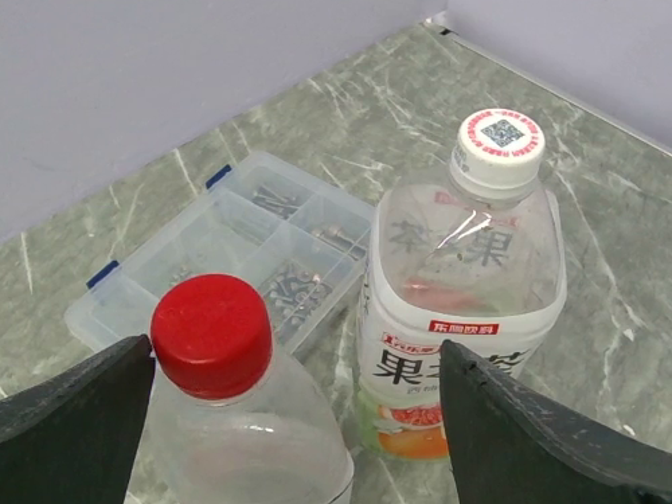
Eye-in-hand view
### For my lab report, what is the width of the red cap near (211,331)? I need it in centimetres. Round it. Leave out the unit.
3

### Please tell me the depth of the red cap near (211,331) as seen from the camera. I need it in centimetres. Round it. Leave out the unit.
15

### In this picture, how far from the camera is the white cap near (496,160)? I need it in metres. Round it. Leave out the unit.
0.19

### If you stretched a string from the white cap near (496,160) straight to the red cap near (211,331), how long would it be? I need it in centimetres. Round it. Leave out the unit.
11

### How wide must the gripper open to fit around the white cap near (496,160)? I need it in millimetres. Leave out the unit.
28

